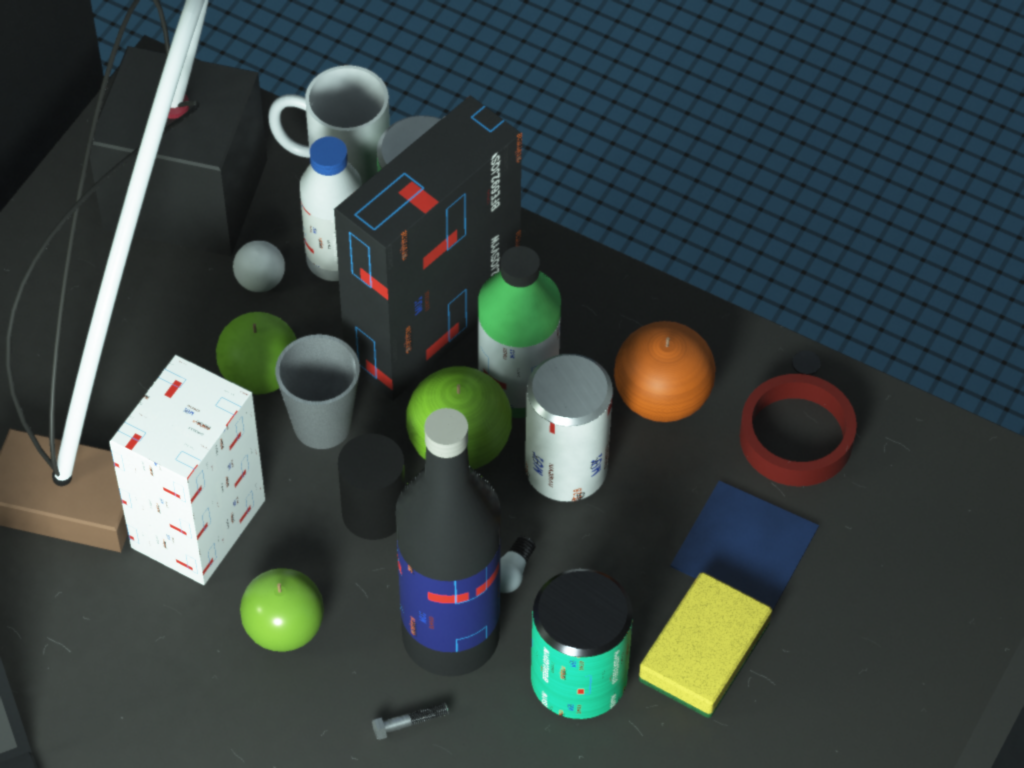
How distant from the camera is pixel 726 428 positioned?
2.382 metres

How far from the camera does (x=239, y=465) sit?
88.72 inches

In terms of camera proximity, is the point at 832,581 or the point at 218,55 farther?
the point at 218,55

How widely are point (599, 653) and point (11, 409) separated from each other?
557 millimetres

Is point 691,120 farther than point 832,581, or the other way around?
point 691,120

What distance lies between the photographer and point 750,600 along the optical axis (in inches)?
89.25

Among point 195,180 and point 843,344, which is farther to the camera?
point 843,344

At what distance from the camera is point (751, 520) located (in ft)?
7.651

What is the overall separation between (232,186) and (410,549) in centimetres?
44.4

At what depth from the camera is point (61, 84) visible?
2647 millimetres

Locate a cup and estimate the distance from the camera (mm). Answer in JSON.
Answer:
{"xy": [319, 388], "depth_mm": 2377}

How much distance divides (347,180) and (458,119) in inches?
5.18

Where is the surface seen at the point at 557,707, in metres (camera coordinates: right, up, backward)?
(0.035, -0.245, -2.226)

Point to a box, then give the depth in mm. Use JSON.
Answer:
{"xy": [427, 244], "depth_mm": 2266}

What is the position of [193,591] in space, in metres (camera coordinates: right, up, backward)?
(-0.249, -0.162, -2.297)

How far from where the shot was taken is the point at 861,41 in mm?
3762

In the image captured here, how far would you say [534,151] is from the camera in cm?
366.2

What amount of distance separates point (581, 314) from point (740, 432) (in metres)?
0.175

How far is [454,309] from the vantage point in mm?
2378
